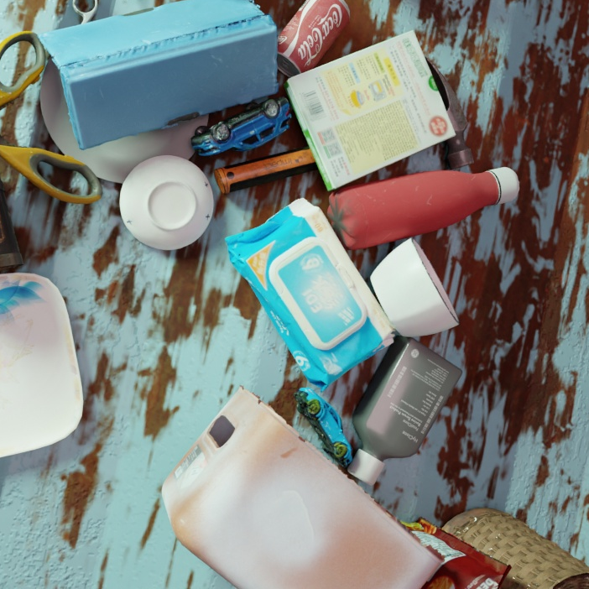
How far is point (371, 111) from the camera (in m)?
0.868
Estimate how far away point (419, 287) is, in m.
0.862
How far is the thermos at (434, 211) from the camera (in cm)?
91.6
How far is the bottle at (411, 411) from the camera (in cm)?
92.1
